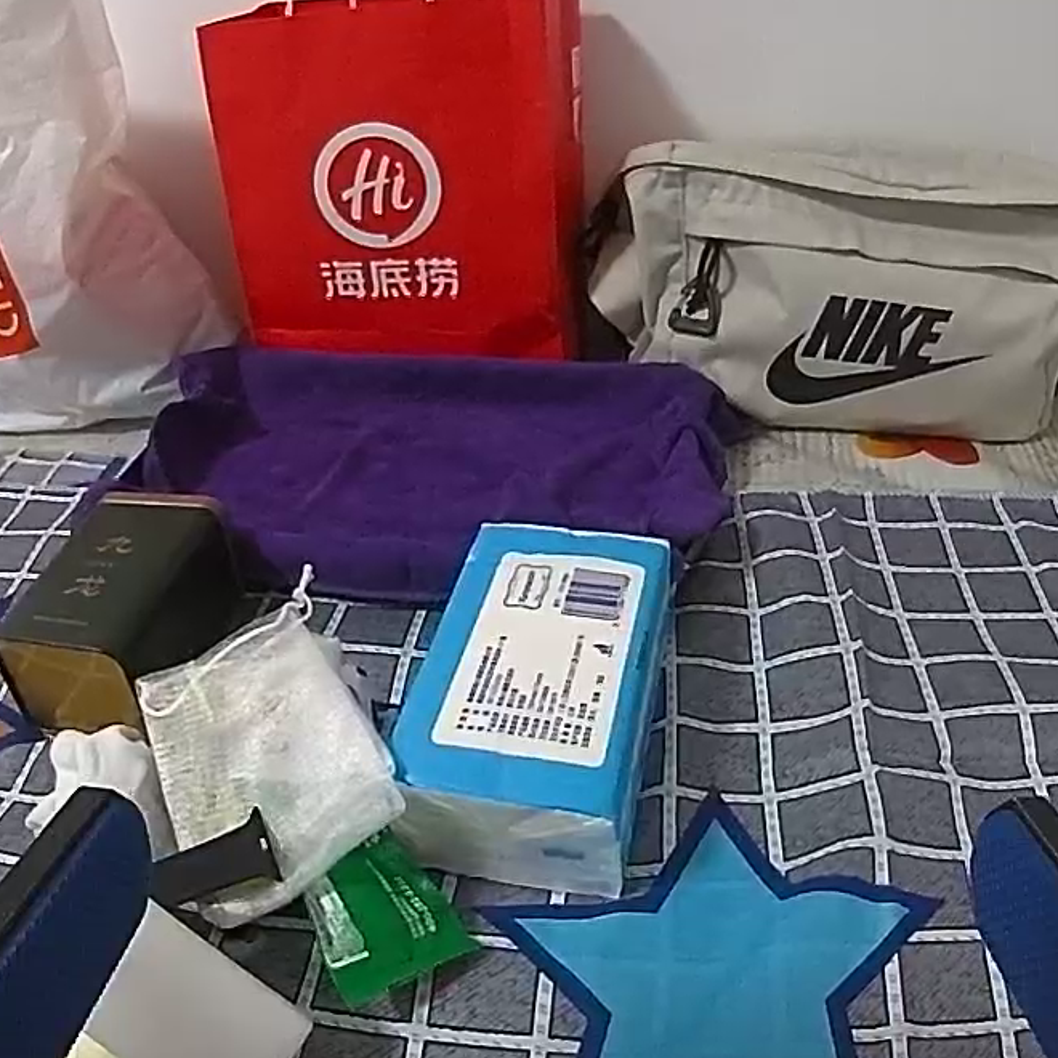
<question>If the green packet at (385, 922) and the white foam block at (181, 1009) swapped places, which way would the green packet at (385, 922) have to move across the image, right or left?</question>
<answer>left</answer>
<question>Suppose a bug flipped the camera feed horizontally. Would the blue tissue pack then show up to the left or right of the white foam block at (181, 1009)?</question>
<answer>left</answer>
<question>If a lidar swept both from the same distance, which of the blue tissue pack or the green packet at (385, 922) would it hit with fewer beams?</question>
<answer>the green packet</answer>
